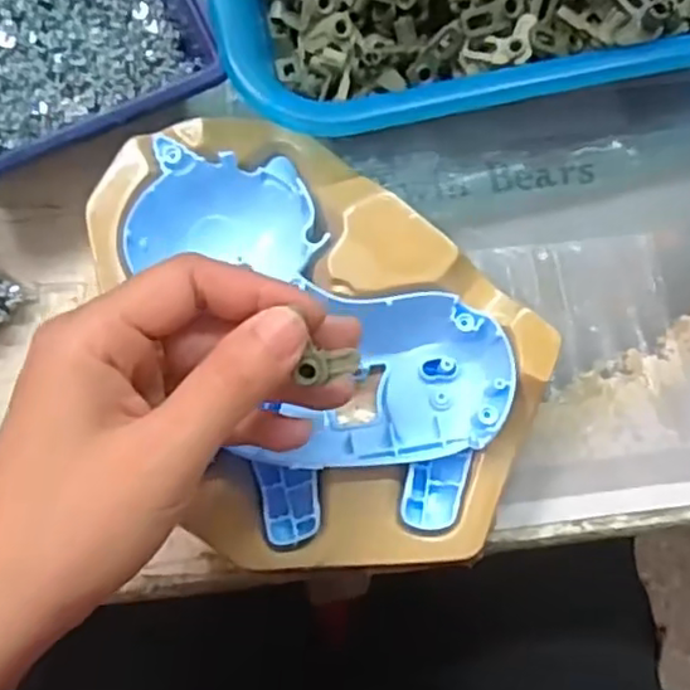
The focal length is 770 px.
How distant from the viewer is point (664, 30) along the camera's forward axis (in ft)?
1.007

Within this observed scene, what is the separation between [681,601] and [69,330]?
3.292 feet

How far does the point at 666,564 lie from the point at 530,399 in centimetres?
85.2

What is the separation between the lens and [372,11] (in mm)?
330

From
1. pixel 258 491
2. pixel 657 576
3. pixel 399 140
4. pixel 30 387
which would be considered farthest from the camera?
pixel 657 576

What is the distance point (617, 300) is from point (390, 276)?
0.119m

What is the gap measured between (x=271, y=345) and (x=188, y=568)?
0.142m

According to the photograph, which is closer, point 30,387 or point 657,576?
point 30,387

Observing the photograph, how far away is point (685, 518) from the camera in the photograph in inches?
13.00

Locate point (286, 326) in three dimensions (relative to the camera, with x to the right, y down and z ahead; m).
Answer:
(-0.017, -0.006, 0.227)

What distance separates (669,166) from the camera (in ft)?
1.177

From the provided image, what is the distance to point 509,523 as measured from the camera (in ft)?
1.066

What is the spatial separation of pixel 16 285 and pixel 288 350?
0.164 meters

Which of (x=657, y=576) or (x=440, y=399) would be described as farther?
(x=657, y=576)

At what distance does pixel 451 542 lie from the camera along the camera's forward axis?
0.294 m

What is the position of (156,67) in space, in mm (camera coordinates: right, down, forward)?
(-82, -121, 334)

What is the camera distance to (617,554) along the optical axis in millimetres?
456

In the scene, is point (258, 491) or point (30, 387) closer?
point (30, 387)

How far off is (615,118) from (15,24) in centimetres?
27.6

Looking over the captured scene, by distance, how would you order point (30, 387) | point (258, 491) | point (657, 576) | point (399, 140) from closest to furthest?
point (30, 387) → point (258, 491) → point (399, 140) → point (657, 576)

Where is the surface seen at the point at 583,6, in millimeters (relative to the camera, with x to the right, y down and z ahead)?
(100, -142, 321)

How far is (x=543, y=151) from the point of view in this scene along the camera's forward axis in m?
0.359

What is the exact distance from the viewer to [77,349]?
0.697 feet
